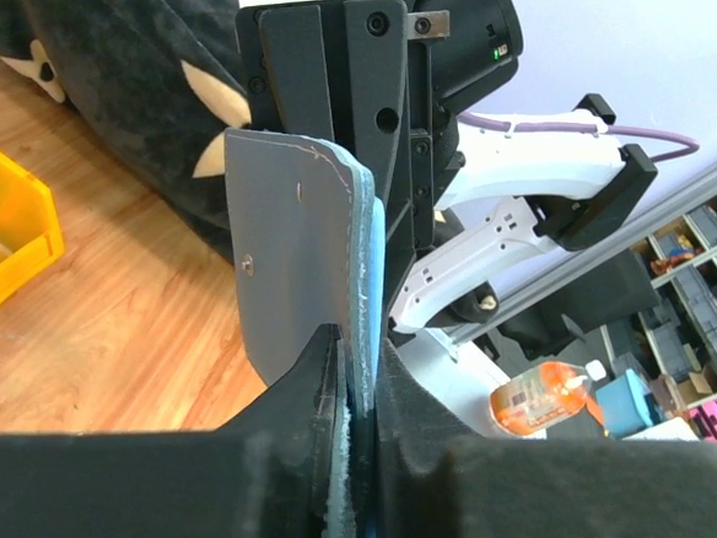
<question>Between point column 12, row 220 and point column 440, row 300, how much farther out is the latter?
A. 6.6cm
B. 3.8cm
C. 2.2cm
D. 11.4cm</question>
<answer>D</answer>
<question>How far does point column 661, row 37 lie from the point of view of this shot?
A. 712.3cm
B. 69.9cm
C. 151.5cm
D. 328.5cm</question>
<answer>B</answer>
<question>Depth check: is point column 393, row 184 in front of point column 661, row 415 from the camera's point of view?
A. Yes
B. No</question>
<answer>A</answer>
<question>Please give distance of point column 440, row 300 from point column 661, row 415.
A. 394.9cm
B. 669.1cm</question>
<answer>A</answer>
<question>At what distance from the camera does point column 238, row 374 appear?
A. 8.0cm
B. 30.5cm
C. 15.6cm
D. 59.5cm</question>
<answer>D</answer>
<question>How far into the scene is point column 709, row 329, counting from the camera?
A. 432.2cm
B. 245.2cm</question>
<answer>A</answer>
